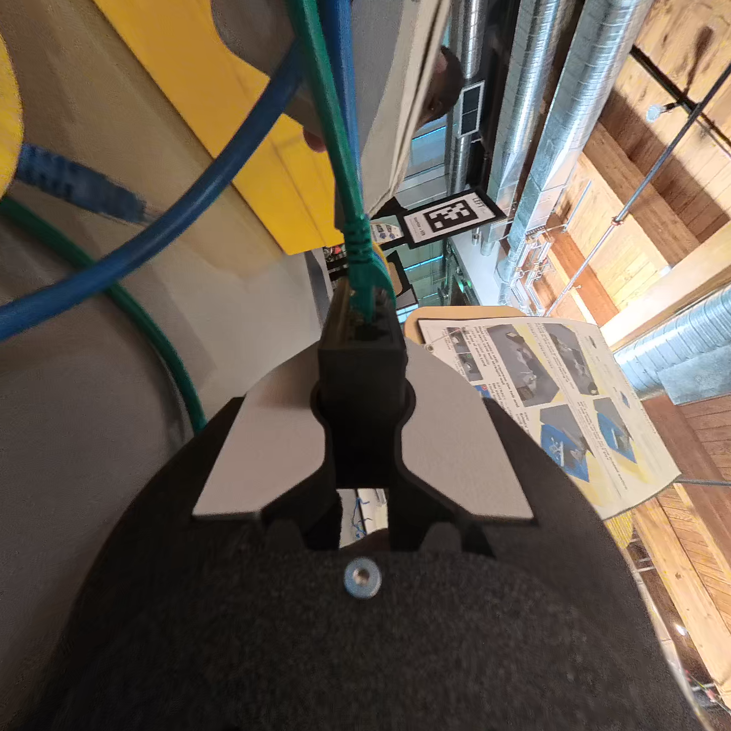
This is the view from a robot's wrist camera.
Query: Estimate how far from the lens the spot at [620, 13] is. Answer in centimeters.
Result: Depth: 210.3 centimeters.
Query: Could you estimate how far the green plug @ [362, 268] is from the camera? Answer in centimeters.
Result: Estimated at 8.3 centimeters.
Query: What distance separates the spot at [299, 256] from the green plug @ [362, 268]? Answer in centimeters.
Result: ~41.0 centimeters
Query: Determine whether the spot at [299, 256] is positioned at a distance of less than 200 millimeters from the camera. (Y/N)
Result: N
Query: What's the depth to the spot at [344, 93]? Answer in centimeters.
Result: Roughly 7.2 centimeters from the viewpoint.
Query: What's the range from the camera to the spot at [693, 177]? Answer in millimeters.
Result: 2494 millimeters from the camera.
